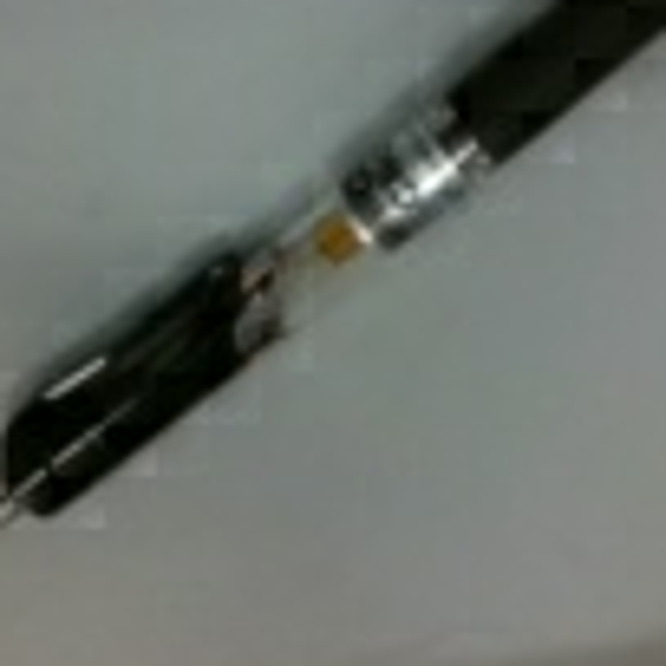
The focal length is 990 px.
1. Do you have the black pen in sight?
Yes.
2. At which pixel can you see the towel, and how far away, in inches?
I can't spot any towel.
